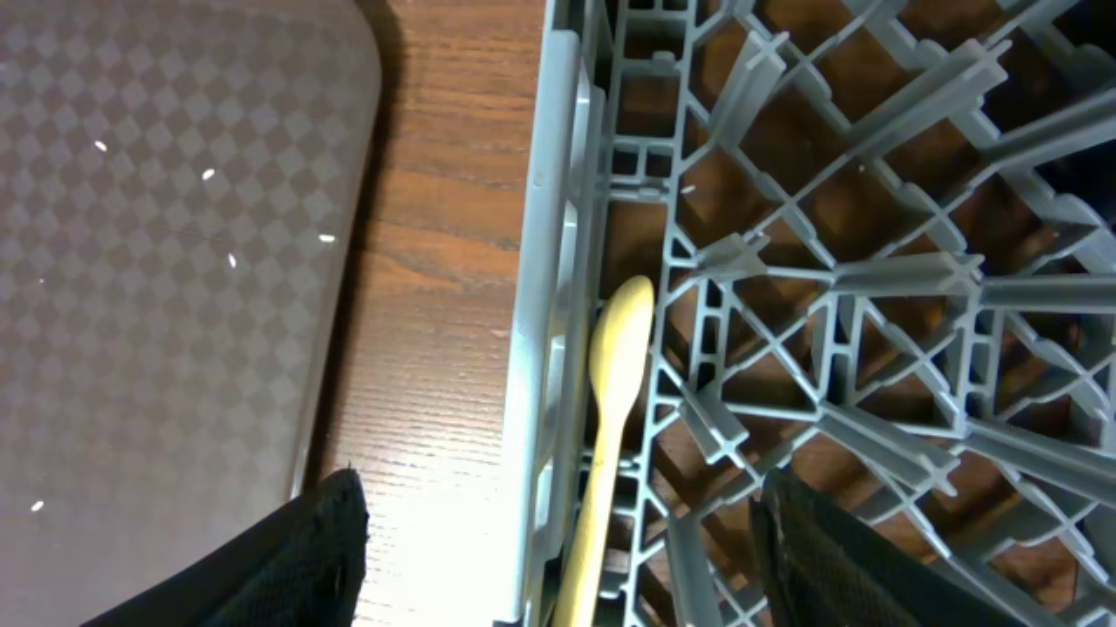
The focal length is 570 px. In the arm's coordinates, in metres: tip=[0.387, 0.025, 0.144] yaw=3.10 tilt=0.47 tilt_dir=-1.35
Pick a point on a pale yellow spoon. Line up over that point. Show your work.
Pale yellow spoon: at (618, 349)
Spot straight below the gripper: (595, 408)
Error right in the image ≈ 0.008 m
Error up in the image ≈ 0.023 m
Image right, in the arm's axes = (cos(yaw), sin(yaw)) = (cos(3.10), sin(3.10)) = (-0.999, 0.042)
Image up, in the arm's axes = (-sin(yaw), cos(yaw)) = (-0.042, -0.999)
Move = error right × image right + error up × image up = 0.008 × (-0.999, 0.042) + 0.023 × (-0.042, -0.999) = (-0.009, -0.023) m
New position = tip + move = (0.387, 0.025) + (-0.009, -0.023) = (0.378, 0.002) m
Length of the move = √((-0.009)² + (-0.023)²) = 0.025 m
Lined up before the move (within 0.02 m)? 0.025 ≥ 0.02, so no
